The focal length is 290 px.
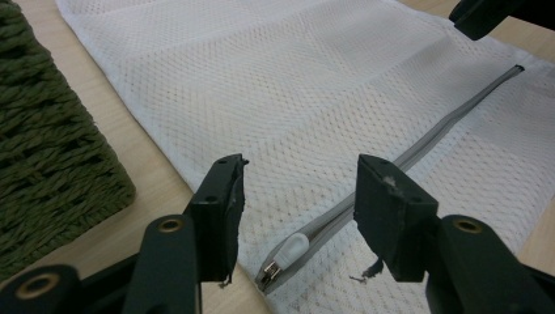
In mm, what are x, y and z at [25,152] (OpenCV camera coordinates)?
(-102, -2, 114)

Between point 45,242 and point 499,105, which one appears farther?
point 499,105

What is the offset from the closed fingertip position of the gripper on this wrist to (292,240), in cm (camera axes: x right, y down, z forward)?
(-0.1, 4.1, 5.4)

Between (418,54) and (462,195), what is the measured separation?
0.615 feet

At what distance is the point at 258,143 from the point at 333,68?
0.128 metres

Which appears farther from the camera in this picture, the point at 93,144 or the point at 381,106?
the point at 381,106

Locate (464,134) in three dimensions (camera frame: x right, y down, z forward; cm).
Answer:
(15.8, -2.0, 23.9)

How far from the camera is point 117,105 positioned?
0.234 meters

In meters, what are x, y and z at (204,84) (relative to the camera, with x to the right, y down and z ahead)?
(-0.066, -0.066, 0.258)

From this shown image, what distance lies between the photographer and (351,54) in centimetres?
30.7

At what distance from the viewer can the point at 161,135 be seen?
8.45 inches

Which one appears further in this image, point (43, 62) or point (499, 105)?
point (499, 105)

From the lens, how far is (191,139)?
0.703ft

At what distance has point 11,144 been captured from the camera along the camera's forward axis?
4.27 inches

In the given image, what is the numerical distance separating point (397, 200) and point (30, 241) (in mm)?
166

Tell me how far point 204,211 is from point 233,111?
0.173 meters

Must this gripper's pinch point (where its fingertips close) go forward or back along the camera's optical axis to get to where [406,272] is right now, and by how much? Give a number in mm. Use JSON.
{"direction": "back", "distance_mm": 38}

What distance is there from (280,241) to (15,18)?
0.148 metres

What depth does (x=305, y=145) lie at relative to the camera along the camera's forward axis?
0.715 feet

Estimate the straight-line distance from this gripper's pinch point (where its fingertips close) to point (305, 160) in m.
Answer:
0.097

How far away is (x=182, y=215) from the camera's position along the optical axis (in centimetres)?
7.2

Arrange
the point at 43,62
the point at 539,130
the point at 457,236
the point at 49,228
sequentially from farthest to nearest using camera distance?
the point at 539,130
the point at 49,228
the point at 43,62
the point at 457,236

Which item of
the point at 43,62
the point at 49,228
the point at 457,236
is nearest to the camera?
the point at 457,236

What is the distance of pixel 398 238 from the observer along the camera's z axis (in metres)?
0.075

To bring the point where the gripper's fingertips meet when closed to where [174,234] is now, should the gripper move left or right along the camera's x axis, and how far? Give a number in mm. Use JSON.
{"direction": "left", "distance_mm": 33}

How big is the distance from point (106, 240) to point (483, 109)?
1.046ft

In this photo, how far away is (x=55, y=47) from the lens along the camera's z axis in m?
0.283
